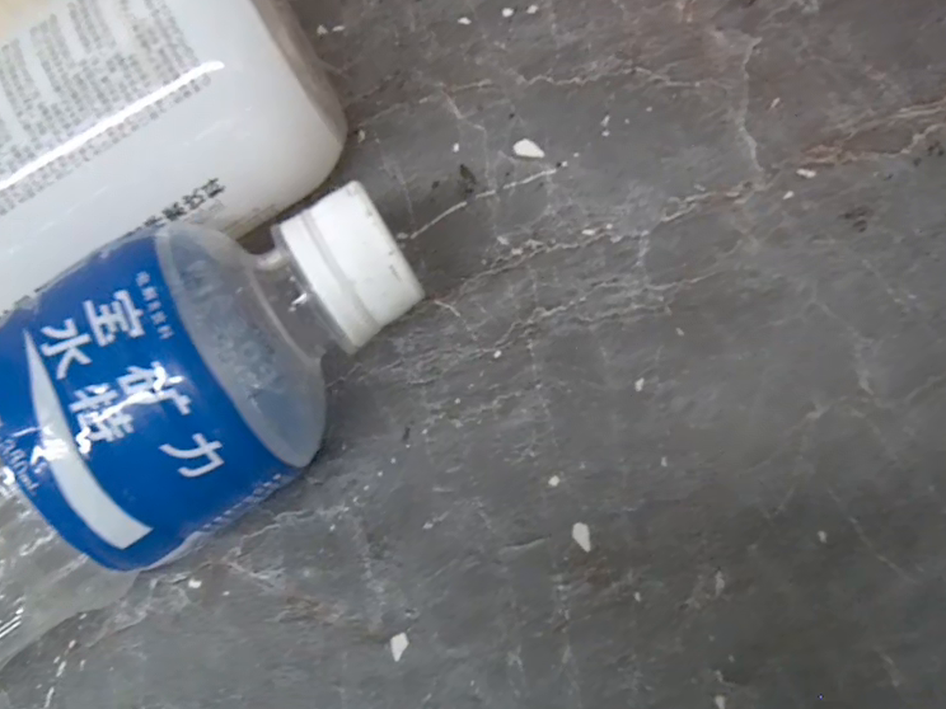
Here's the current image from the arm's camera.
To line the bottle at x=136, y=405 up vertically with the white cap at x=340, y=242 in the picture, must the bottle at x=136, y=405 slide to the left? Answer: No.
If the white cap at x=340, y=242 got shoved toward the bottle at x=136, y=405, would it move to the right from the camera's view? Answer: No.
